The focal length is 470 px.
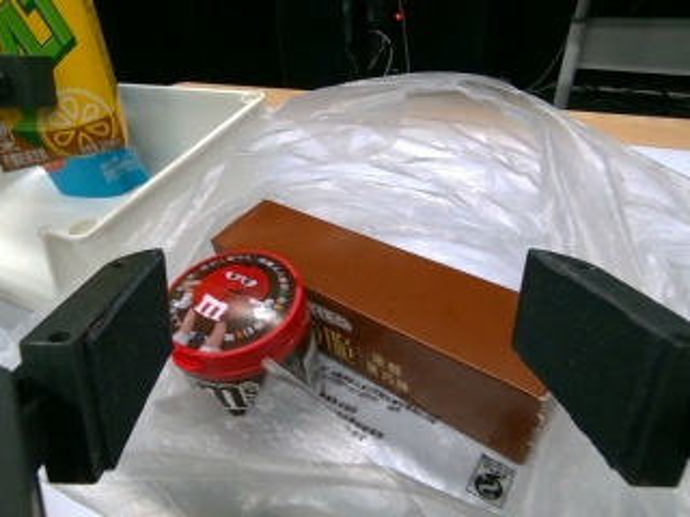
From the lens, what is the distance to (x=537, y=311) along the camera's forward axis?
9.6 centimetres

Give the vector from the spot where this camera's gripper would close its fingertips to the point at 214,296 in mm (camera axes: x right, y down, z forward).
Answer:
(-55, 10, 86)

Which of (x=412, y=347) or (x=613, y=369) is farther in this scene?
(x=412, y=347)

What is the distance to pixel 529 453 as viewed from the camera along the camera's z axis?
0.20m

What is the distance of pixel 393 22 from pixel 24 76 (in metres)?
1.92

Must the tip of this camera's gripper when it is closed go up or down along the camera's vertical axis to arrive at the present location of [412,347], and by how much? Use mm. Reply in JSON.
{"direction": "down", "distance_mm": 32}

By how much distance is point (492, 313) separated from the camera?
0.21 m

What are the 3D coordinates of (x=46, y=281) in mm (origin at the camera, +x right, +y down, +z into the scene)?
(-228, 17, 336)

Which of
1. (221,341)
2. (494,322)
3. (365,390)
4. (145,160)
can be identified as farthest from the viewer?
(145,160)

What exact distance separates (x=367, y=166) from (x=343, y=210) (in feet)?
0.12

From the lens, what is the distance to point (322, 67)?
155.8 cm

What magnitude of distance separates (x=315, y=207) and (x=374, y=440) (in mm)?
159

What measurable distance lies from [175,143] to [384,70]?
5.453 ft

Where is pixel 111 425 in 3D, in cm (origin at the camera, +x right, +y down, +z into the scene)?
(-3.5, 2.5, 6.8)

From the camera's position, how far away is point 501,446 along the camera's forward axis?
21.0 cm

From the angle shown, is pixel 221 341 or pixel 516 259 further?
pixel 516 259

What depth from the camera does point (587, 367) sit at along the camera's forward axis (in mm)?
84

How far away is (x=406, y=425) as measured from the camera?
22.8cm

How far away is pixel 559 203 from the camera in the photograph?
0.20 metres

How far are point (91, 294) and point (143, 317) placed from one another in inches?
0.41

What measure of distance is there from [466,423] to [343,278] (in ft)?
0.28

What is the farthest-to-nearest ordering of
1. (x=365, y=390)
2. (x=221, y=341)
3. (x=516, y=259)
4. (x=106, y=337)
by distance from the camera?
(x=516, y=259) → (x=365, y=390) → (x=221, y=341) → (x=106, y=337)

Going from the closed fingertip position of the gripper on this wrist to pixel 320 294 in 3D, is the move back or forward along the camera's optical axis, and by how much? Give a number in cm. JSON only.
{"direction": "forward", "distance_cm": 11.1}

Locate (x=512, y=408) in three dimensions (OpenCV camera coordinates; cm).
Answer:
(6.5, 5.9, 19.0)

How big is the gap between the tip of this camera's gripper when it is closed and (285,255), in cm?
13.6

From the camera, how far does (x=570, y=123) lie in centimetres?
21.3
